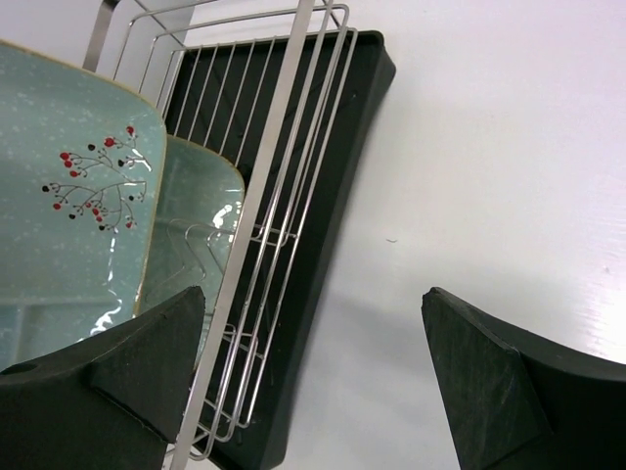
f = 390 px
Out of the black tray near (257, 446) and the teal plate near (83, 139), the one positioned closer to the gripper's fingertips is the teal plate.
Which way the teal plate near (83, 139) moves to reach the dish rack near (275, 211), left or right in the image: right.
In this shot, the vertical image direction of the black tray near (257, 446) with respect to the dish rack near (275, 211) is down.
